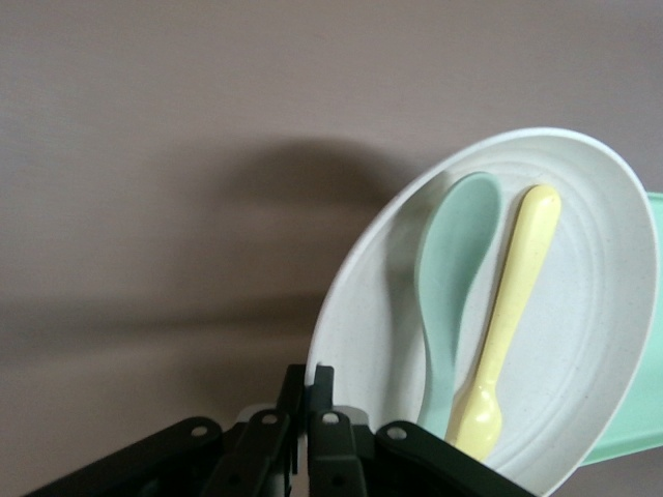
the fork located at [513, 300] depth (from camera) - 18.7 centimeters
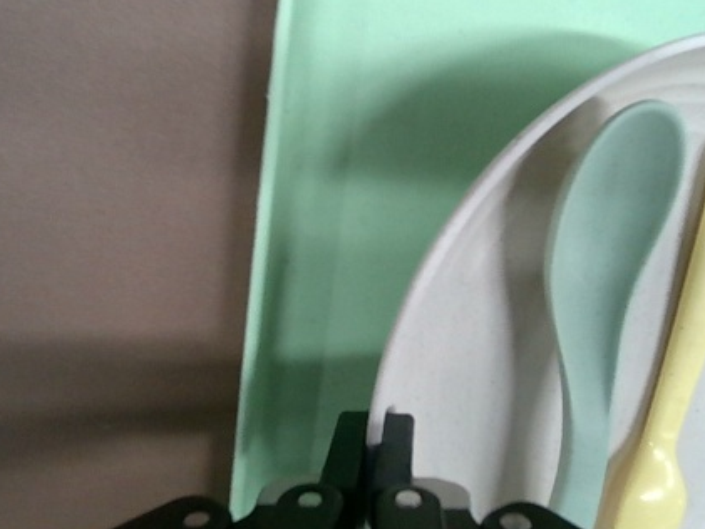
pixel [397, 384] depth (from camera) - 15.6 centimeters
